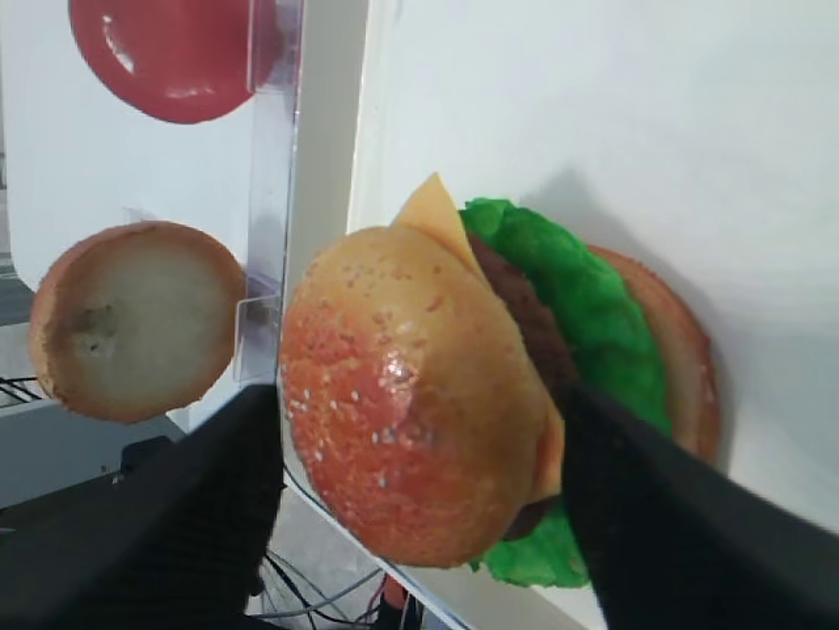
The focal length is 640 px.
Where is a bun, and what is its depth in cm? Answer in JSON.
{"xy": [133, 327], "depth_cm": 29.0}
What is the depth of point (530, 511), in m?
0.171
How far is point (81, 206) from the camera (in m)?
0.486
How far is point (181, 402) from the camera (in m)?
0.318
